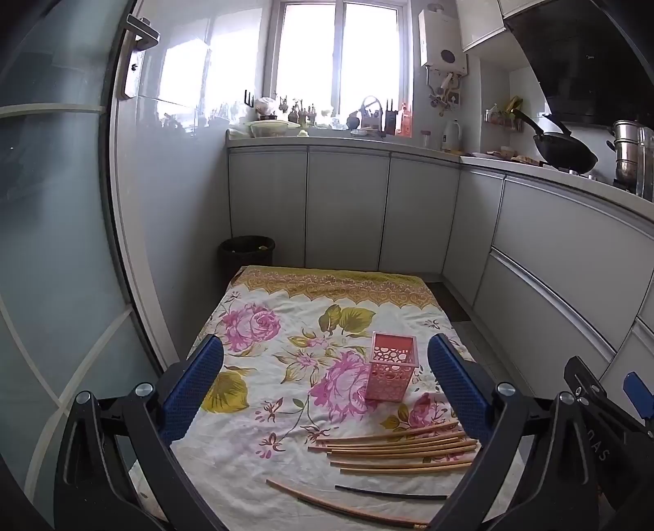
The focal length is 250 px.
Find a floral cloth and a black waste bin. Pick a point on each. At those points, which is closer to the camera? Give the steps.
Floral cloth: at (289, 386), depth: about 41.9 cm
Black waste bin: at (262, 248), depth: about 106.4 cm
Comparison: 41.9 < 106.4
Closer to the camera: floral cloth
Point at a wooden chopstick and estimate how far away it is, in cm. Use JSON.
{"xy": [448, 425], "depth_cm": 32.8}
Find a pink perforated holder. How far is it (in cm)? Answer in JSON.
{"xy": [382, 382], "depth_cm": 37.5}
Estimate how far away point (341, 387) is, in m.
0.425
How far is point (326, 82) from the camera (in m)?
1.499
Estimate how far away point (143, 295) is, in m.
0.400
